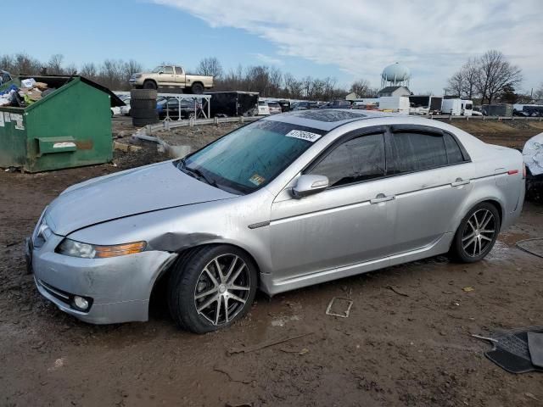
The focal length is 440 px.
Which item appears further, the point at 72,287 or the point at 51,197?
the point at 51,197

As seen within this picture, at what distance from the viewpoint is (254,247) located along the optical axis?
10.5ft

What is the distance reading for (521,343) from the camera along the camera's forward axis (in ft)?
10.6

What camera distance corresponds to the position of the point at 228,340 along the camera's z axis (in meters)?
3.11

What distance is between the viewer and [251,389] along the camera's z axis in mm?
2623

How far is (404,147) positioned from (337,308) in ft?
5.11

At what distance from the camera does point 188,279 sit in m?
2.96

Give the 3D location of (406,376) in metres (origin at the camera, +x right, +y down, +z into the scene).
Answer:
(0.85, 1.09, 2.81)

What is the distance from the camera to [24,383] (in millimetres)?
2578

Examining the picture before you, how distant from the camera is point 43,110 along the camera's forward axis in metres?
8.23

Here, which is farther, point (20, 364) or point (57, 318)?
point (57, 318)

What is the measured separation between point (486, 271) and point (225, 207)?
3.01 m

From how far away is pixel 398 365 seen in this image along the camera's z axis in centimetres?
292

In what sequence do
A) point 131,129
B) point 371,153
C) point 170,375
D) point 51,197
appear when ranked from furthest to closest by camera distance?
point 131,129 > point 51,197 > point 371,153 > point 170,375

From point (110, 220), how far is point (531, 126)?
5279cm

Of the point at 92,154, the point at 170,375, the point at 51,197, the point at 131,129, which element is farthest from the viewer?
the point at 131,129

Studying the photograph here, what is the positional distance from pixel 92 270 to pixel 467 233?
11.7ft

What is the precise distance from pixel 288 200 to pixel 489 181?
2.35 meters

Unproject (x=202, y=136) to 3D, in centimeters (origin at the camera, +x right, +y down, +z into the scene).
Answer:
(-312, -305, 2008)

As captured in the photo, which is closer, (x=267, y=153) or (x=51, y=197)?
(x=267, y=153)

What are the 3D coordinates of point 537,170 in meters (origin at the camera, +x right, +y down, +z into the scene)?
(4.40, -0.55, 7.35)

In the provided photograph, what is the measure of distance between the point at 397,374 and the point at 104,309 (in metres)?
1.92

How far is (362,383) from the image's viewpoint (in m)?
2.72
